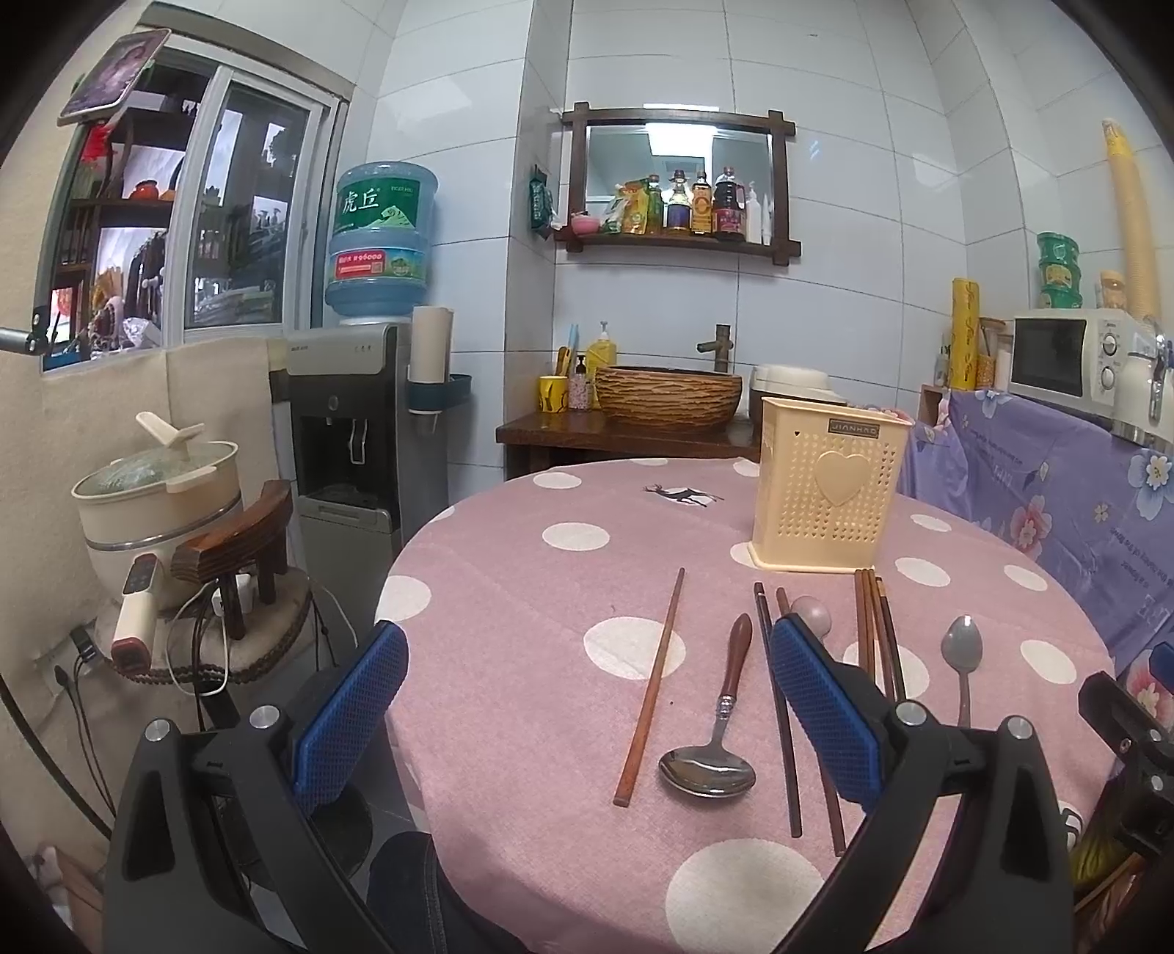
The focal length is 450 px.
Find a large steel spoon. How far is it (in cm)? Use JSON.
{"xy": [706, 770], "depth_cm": 17.0}
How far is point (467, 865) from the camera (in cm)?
13.1
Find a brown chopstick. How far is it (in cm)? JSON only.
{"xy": [629, 773], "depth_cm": 18.2}
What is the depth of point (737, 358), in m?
1.32
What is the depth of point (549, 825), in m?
0.16
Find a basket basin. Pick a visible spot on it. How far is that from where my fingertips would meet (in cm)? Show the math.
Where the fingertips would meet: pixel (587, 609), depth ≈ 13.1 cm
Basket basin: pixel (637, 395), depth ≈ 101.1 cm
Forward = object depth − fingertip depth = 101.1 − 13.1 = 88.0 cm
Right of the fingertips ≈ 11.4 cm
Down from the fingertips ≈ -25.5 cm
Total distance = √(forward² + right² + down²) = √(88.0² + 11.4² + (-25.5)²) = 92.3 cm
